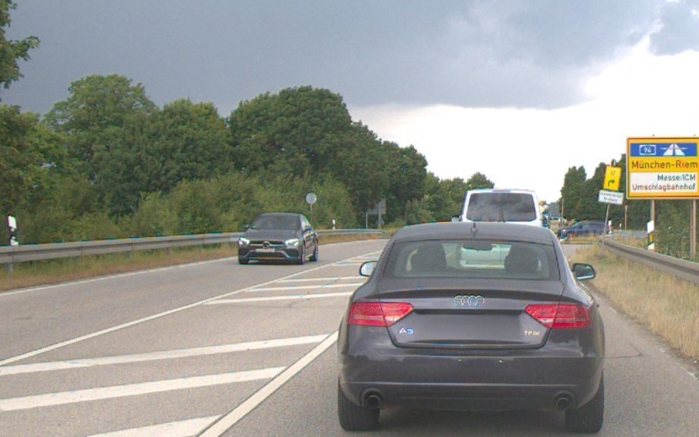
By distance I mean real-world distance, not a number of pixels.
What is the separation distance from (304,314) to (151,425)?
944 cm

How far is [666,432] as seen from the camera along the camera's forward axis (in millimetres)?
8255

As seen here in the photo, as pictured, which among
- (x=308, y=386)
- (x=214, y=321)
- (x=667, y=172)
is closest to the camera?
(x=308, y=386)

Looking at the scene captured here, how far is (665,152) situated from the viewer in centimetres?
3026

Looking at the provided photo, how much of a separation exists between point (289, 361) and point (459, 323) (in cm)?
518

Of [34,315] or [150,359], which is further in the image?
[34,315]

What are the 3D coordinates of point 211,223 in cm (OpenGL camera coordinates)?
(-531, -20, -4893)

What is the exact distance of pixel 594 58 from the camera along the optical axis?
30.3m

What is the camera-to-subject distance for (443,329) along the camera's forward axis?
764 cm

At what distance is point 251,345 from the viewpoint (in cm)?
1400

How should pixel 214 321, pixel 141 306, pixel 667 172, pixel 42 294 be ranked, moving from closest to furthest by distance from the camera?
pixel 214 321 → pixel 141 306 → pixel 42 294 → pixel 667 172

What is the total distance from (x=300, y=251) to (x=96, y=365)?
2388 centimetres

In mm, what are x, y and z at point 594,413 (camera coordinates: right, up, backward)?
(1607, -1231, -7971)

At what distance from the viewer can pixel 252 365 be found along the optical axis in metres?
12.2

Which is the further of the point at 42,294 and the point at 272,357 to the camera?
the point at 42,294

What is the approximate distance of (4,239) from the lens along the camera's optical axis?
29596mm

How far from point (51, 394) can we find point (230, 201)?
46645mm

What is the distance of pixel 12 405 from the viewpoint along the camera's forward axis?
981cm

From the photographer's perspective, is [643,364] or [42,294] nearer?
[643,364]

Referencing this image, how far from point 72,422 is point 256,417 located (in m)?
1.28

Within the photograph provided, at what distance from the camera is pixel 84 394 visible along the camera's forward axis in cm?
1034

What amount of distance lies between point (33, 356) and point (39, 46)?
14036 millimetres

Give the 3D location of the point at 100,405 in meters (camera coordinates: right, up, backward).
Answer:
(-1.88, -1.36, -9.75)
